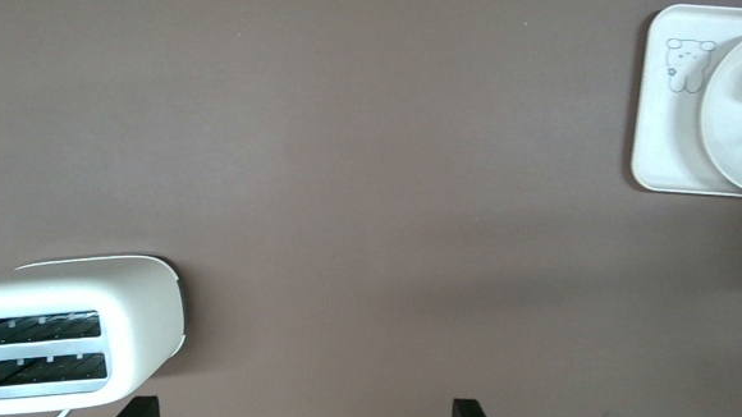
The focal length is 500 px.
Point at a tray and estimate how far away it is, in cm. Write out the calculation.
Position in the image: (679, 132)
Opposite edges: (685, 192), (698, 5)
Size in the image = √((698 - 685)² + (192 - 5)²) = 187 px
Physical size ≈ 22.2 cm
Distance from the camera = focal length · physical size / size in the image = 500 · 22.2 / 187 = 59.4 cm
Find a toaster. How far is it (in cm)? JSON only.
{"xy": [53, 343], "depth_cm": 50.5}
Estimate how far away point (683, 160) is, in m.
0.61
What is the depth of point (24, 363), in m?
0.54
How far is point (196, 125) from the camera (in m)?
0.60
